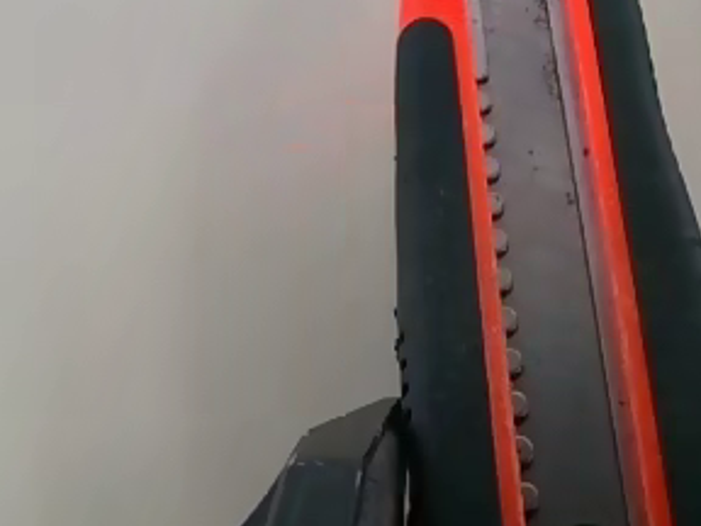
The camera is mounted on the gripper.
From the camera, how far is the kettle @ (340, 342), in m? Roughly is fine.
Not in this picture.
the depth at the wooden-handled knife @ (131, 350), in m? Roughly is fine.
Wooden-handled knife not visible.
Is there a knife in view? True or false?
True.
